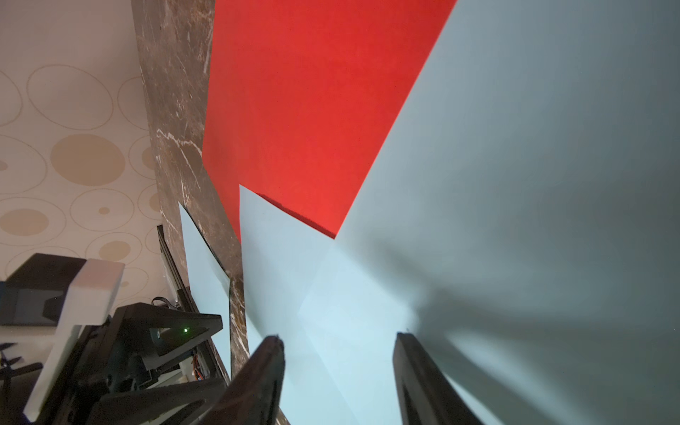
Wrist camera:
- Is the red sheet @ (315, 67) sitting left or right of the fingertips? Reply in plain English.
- Confirmed: left.
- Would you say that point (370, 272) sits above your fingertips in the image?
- Yes.
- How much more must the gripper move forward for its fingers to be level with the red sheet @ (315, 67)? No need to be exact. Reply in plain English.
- 67 mm ahead.
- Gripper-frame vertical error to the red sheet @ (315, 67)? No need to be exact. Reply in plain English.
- The gripper should go 95 mm up.
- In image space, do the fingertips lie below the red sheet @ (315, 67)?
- Yes.
